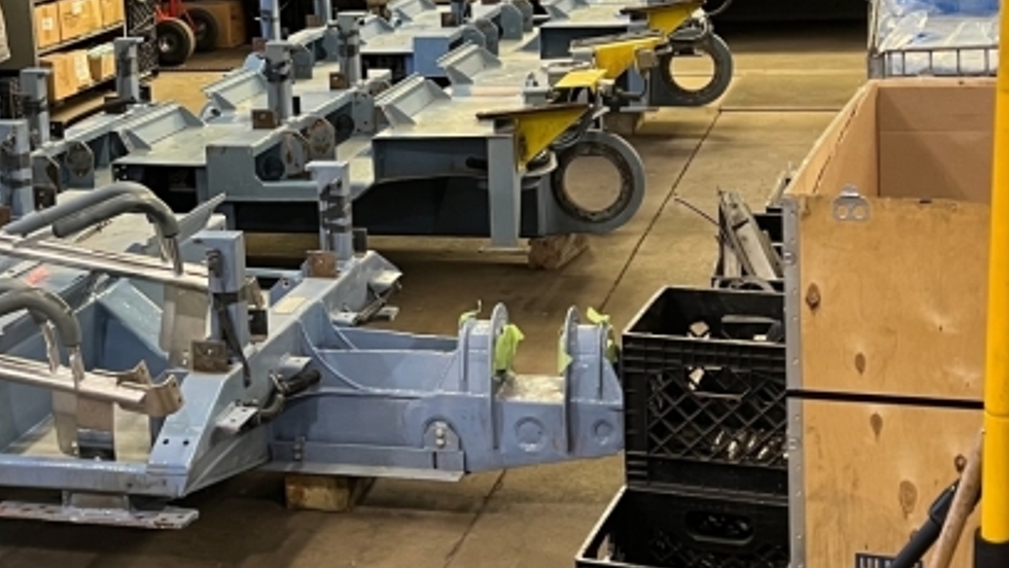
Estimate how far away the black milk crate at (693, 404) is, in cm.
309.6
